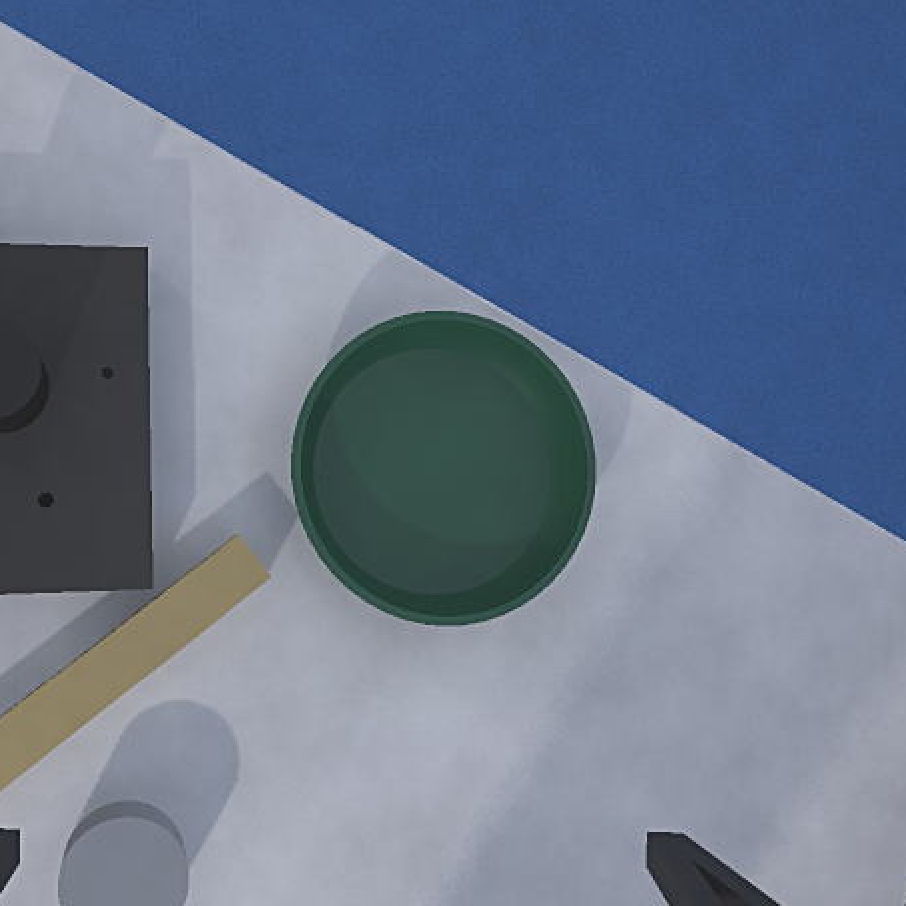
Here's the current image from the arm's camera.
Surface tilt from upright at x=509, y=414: 90 deg
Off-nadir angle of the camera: 18 deg
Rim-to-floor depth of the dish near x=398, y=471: 2 centimetres
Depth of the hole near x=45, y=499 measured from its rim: 1 centimetre
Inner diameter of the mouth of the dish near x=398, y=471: 12 centimetres
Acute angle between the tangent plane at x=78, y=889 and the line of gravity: 90 deg
